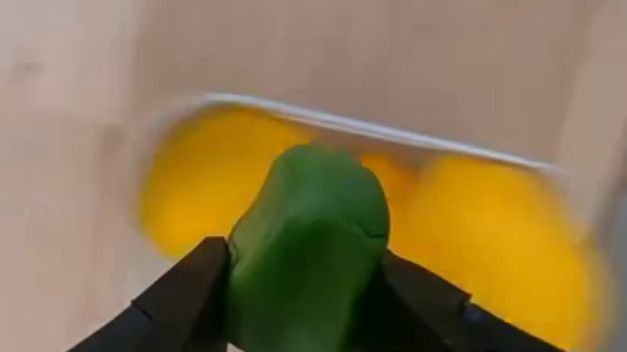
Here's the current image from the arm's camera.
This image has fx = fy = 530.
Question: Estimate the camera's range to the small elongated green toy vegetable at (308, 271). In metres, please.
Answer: 0.084

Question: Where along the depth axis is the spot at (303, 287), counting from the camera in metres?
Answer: 0.085

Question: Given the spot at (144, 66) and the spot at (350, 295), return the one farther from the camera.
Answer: spot at (144, 66)

